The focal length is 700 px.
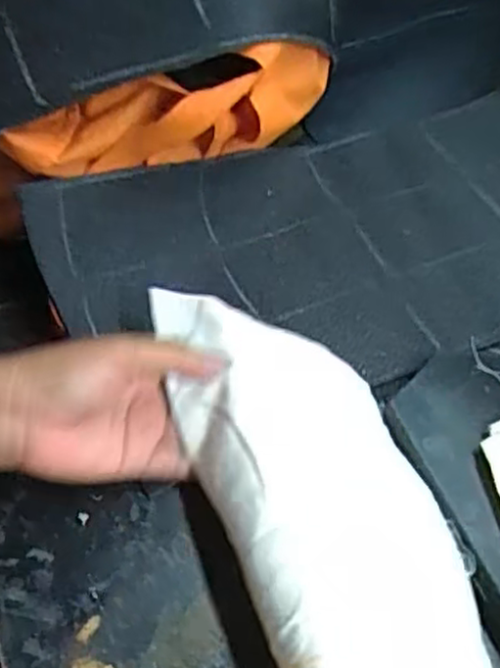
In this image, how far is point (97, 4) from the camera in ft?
1.321

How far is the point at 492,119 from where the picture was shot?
23.42 inches

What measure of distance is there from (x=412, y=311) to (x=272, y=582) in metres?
0.217

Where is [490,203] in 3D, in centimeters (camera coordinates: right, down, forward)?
(17.4, -9.5, 54.7)

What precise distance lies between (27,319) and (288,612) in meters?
0.244

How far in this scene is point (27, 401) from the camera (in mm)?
329

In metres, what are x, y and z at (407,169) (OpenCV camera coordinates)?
(0.116, -0.122, 0.554)

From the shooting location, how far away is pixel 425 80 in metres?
0.606

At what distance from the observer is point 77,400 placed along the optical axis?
13.40 inches

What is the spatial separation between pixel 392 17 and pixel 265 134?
0.227 meters

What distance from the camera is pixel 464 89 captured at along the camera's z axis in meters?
0.609

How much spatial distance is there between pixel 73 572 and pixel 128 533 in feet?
0.119

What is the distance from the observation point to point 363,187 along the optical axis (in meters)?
0.539

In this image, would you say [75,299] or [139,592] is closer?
[139,592]

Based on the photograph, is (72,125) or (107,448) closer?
(107,448)

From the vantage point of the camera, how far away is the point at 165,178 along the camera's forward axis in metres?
0.461

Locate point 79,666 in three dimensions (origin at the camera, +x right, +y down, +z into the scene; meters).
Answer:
(-0.087, 0.169, 0.344)

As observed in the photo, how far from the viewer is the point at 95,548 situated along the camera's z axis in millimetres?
378

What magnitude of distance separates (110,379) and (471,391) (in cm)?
22.5

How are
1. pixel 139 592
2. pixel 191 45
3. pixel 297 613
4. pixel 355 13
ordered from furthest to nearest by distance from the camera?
1. pixel 355 13
2. pixel 191 45
3. pixel 139 592
4. pixel 297 613

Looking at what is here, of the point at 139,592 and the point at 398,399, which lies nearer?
the point at 139,592

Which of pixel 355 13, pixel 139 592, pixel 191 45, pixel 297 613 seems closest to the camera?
pixel 297 613

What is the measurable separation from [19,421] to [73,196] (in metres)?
0.161
